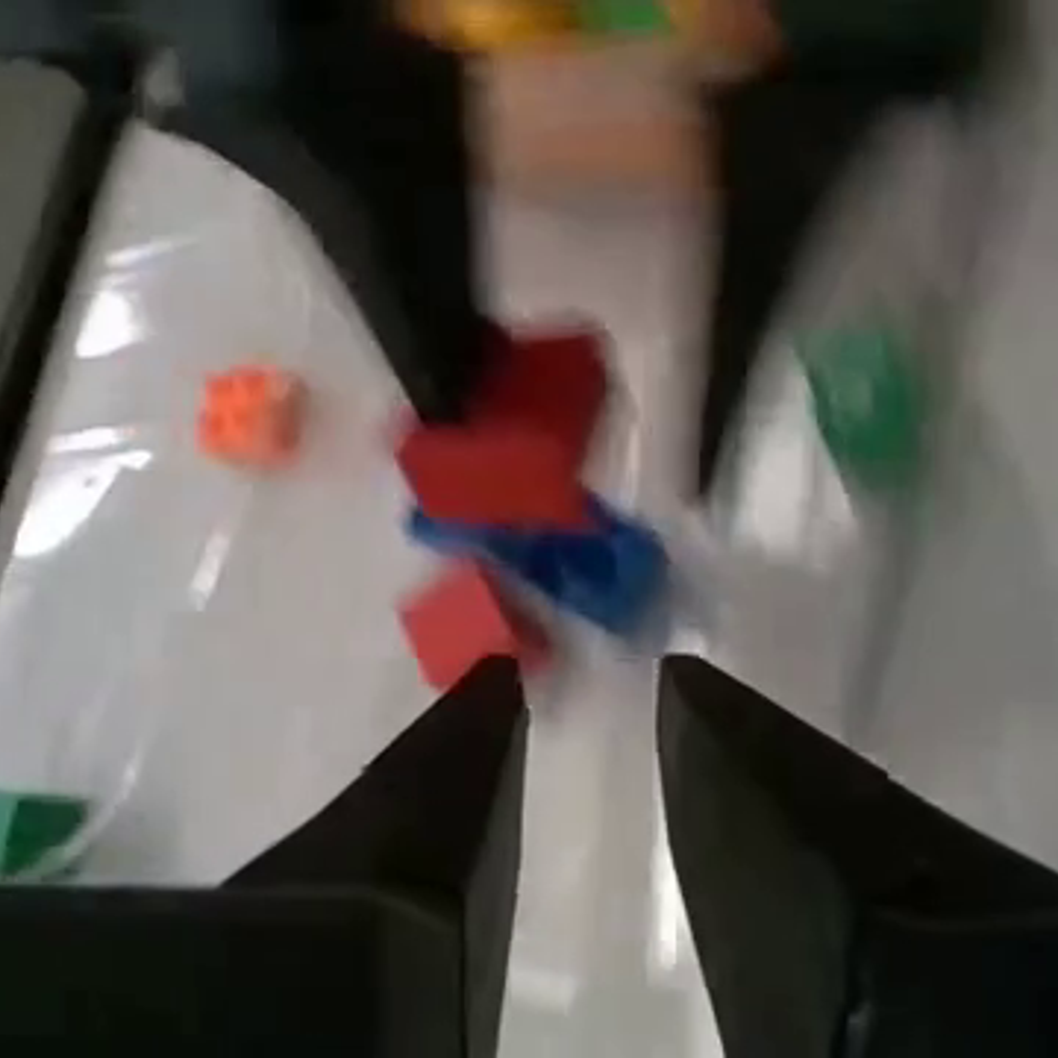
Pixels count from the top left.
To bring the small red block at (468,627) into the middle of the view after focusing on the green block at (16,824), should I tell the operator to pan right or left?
right
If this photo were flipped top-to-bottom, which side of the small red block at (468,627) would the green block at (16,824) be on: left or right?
left
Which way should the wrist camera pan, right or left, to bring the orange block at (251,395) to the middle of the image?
left
